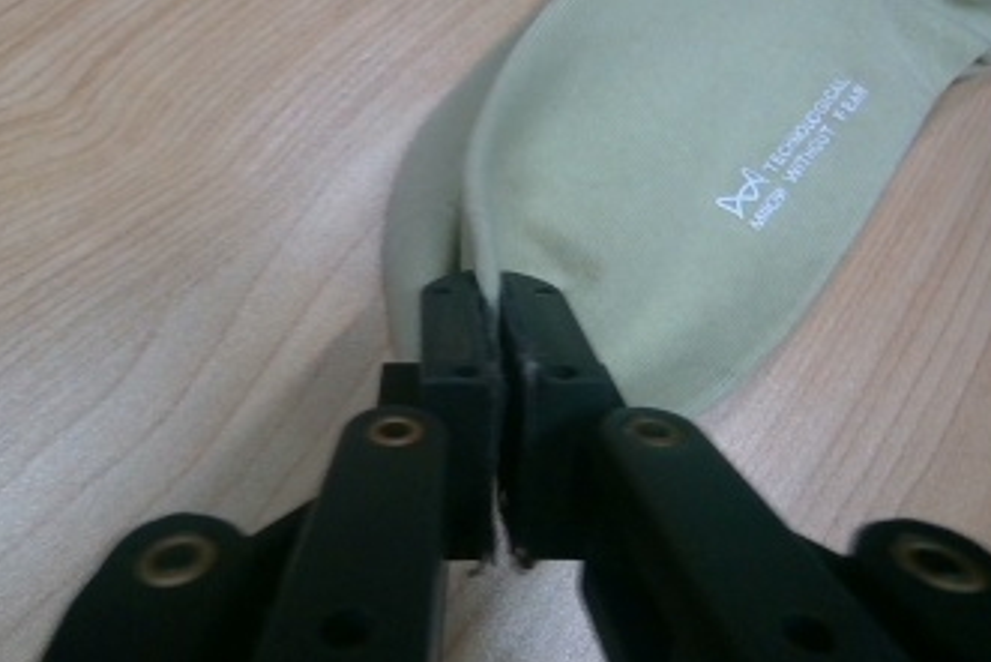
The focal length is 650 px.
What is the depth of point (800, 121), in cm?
13.3
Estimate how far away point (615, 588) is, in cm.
6.9
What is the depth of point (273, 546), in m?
0.064
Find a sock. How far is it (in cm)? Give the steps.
Location: (672, 160)
Endpoints: (549, 6), (843, 256)
Apparent size = √((843 − 549)² + (256 − 6)²) = 386 px
Real size ≈ 7.7 cm
Depth = focal length × real size ÷ apparent size = 650 × 7.7 ÷ 386 = 13.0 cm
